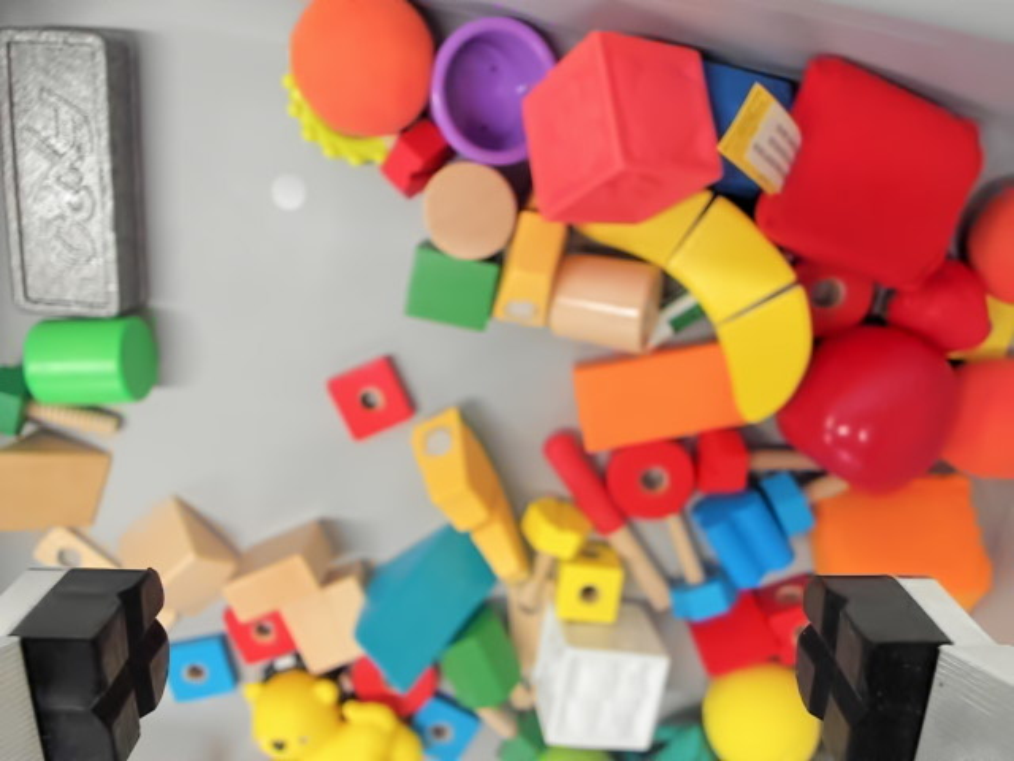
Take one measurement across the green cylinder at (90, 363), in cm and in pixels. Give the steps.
Physical size: about 4.1 cm
Edge pixels: (88, 319), (92, 405)
Apparent size = sqrt((92 - 88)^2 + (405 - 319)^2) = 86 px
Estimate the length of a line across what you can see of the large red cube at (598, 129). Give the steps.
Physical size: about 7.7 cm
Edge pixels: (527, 139), (712, 114)
Apparent size = sqrt((712 - 527)^2 + (139 - 114)^2) = 187 px
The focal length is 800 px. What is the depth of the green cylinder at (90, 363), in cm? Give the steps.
Depth = focal length * physical size / apparent size = 800 * 4.1 / 86 = 38.1 cm
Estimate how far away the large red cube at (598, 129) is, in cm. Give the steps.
Depth = focal length * physical size / apparent size = 800 * 7.7 / 187 = 32.9 cm
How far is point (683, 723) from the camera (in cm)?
47.5
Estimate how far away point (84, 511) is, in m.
0.432
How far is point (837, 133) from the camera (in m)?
0.336
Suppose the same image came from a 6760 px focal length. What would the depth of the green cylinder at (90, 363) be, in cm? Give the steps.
Depth = focal length * physical size / apparent size = 6760 * 4.1 / 86 = 322.3 cm
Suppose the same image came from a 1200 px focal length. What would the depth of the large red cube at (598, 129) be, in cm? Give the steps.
Depth = focal length * physical size / apparent size = 1200 * 7.7 / 187 = 49.4 cm
